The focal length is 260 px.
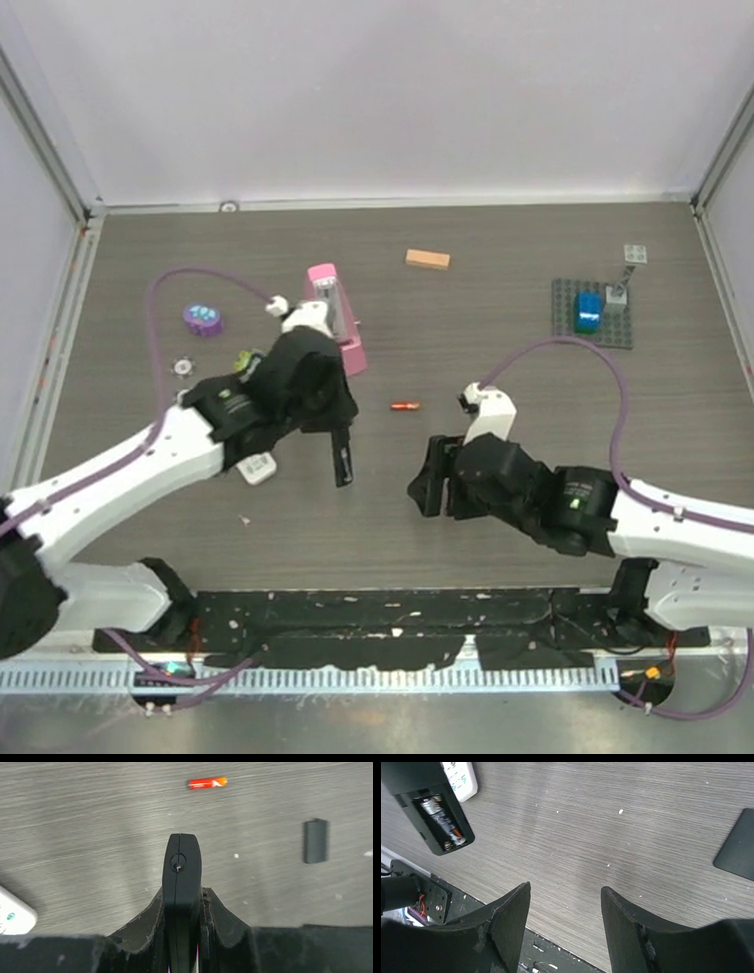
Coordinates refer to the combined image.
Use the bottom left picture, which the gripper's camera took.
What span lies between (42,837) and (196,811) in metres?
0.158

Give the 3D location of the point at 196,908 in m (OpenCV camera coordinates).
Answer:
(0.004, 0.015, 0.093)

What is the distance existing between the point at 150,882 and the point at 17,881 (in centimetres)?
12.7

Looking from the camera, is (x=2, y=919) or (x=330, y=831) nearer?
(x=2, y=919)

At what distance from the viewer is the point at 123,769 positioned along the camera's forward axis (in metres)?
0.257

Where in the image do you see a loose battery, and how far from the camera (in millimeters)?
(207,783), 275 millimeters

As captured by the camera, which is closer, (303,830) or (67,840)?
(67,840)

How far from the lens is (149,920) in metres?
0.096

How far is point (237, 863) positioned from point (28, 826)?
0.738ft

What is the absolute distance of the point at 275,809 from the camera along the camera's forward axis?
0.317 meters

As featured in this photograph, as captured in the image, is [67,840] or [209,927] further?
[67,840]

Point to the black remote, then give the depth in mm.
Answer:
(181, 867), 93 mm

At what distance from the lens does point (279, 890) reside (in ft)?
1.109

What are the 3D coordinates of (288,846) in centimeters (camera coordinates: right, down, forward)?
(13.3, -2.8, 33.2)

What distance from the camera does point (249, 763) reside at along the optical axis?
0.298 m

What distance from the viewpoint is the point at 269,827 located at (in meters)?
0.319

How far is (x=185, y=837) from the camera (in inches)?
3.91

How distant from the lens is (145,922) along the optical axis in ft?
0.309

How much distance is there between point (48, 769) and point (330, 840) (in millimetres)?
354

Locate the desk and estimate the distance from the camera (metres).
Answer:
(90, 826), 0.256 metres
